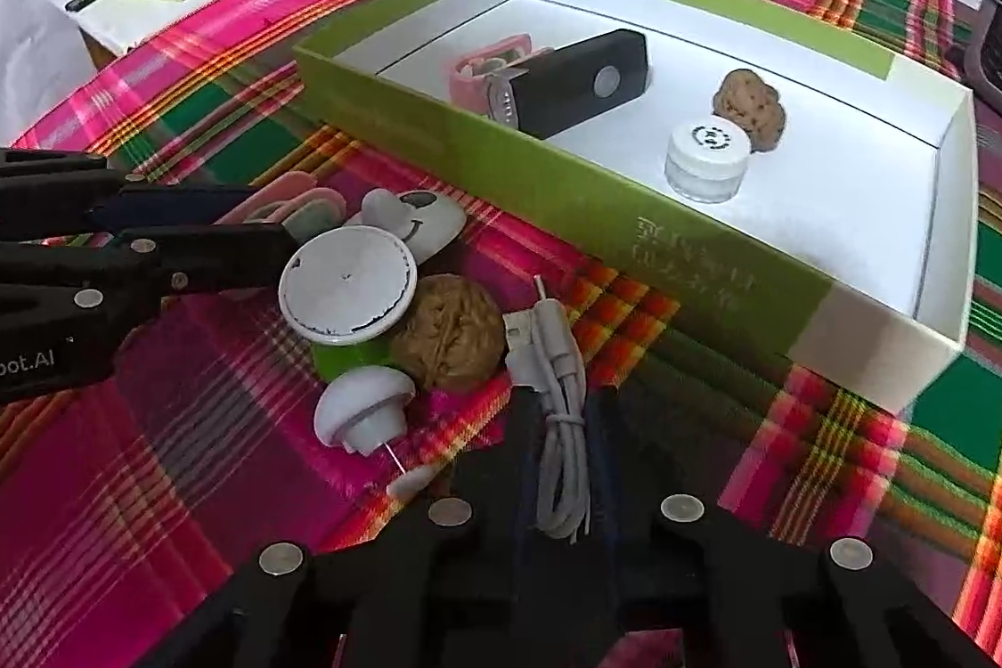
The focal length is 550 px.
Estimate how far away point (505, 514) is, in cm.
8.0
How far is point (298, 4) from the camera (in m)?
0.310
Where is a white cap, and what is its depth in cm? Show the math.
Location: (711, 149)
Opposite edges: (669, 138), (748, 157)
Span in pixels = √((748 − 669)² + (157 − 138)²) = 81 px
Physical span ≈ 2.6 cm
Depth = focal length × physical span ÷ span in pixels = 550 × 2.6 ÷ 81 = 17.7 cm
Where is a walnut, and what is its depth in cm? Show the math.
Location: (449, 346)
Opposite edges: (428, 389), (476, 283)
Span in pixels = √((476 − 428)² + (389 − 283)²) = 116 px
Physical span ≈ 2.8 cm
Depth = focal length × physical span ÷ span in pixels = 550 × 2.8 ÷ 116 = 13.3 cm
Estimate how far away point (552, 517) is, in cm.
11.3
